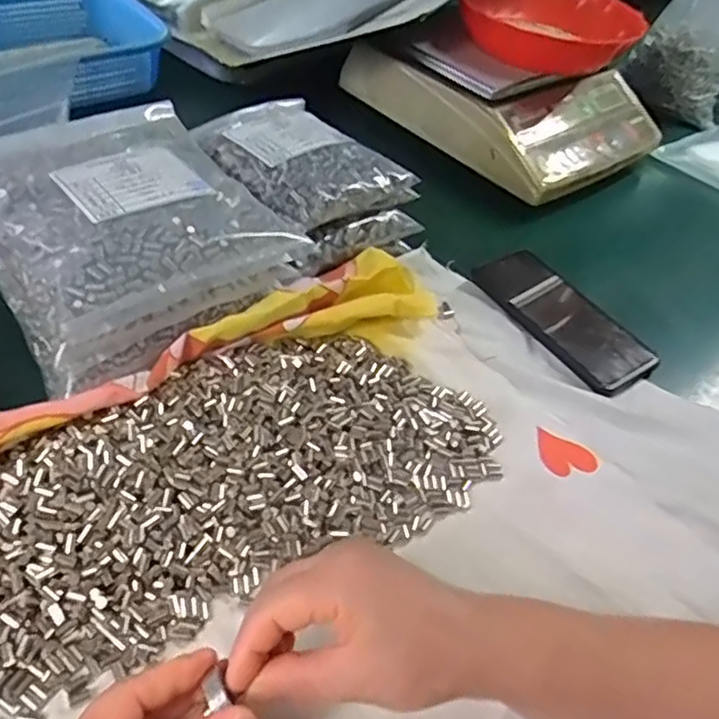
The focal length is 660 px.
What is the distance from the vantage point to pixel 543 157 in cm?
72.6

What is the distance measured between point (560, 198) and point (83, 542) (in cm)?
59.6

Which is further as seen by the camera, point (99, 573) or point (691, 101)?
point (691, 101)

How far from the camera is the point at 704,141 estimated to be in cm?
87.1

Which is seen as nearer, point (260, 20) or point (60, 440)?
point (60, 440)

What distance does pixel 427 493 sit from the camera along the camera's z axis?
0.45 m

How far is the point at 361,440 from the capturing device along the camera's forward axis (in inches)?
18.21

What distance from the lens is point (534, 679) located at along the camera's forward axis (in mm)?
305

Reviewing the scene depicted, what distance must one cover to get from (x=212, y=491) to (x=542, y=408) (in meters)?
0.26

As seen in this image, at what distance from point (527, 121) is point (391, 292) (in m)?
0.31

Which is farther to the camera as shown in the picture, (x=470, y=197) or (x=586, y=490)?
(x=470, y=197)

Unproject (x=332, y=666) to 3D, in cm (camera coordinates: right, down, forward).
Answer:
(-1.2, 13.0, 28.9)

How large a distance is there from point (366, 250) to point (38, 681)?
385 millimetres

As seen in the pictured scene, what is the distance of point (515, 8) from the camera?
2.725 ft

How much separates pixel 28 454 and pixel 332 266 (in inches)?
10.83

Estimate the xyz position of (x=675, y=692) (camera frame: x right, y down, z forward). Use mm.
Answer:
(145, 153, 325)

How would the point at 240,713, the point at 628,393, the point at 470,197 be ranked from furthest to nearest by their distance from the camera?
1. the point at 470,197
2. the point at 628,393
3. the point at 240,713

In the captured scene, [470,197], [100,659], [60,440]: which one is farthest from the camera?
[470,197]

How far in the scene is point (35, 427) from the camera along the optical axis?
39.9cm

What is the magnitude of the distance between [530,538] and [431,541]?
0.07m

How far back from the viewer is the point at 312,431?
45.5 cm

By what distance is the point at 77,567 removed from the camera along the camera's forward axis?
1.203ft

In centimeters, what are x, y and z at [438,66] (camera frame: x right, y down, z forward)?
(8.8, -32.8, 72.7)
